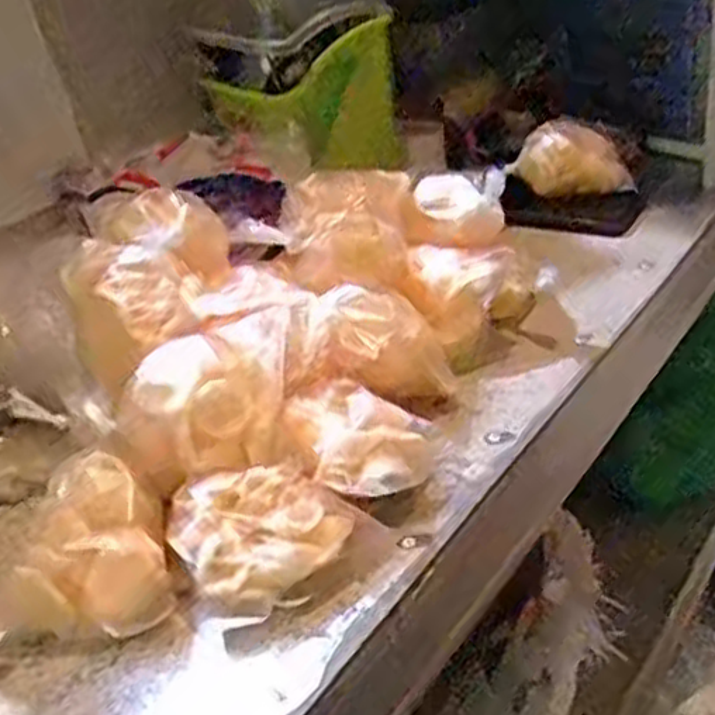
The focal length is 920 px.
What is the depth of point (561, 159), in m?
0.807
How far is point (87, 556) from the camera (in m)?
0.459
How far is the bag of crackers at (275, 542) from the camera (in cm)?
49.5
